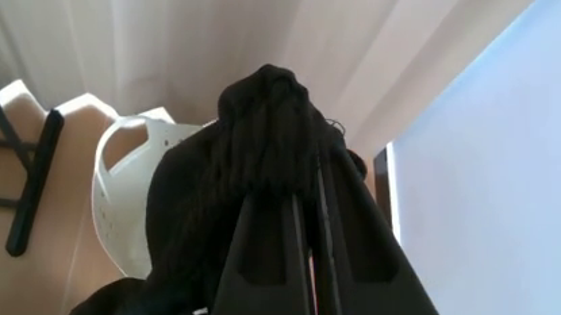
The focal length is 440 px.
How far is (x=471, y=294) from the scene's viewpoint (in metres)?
0.898

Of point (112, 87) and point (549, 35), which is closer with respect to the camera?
point (549, 35)

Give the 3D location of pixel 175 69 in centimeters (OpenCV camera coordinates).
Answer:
(-26.4, -22.2, 111.1)

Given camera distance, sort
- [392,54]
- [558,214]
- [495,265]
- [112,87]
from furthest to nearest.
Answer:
[112,87] → [392,54] → [495,265] → [558,214]

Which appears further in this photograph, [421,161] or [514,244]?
[421,161]

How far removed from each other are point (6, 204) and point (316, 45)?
2.825 ft

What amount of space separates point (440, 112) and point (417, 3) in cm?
33.8

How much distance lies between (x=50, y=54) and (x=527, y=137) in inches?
41.70

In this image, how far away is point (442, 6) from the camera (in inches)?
34.02

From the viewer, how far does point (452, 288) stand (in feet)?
3.147

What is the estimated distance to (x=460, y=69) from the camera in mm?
990

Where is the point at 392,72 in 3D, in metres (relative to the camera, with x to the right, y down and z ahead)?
(0.265, -0.201, 1.054)

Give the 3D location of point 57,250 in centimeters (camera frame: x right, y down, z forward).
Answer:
(-55.5, 23.2, 108.1)

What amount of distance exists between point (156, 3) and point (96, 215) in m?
0.446

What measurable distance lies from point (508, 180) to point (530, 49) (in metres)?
0.250

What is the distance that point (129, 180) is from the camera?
98.5 centimetres

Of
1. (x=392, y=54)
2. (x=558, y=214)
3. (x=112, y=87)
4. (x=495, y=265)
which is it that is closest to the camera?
(x=558, y=214)

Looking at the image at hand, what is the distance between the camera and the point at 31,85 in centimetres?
112.3

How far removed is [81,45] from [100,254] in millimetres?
524

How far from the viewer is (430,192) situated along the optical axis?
3.615 ft

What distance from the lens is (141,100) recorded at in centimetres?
121.7

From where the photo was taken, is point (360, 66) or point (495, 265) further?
point (360, 66)

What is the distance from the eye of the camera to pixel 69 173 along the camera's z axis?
3.863 feet
